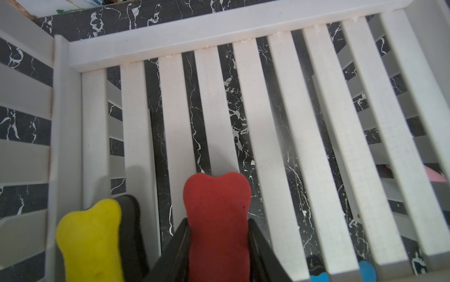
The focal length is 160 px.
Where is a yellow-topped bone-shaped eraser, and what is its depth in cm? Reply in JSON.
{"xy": [88, 229], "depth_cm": 8.8}
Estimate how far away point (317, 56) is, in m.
0.122
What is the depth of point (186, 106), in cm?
11.9
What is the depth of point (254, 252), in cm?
7.1
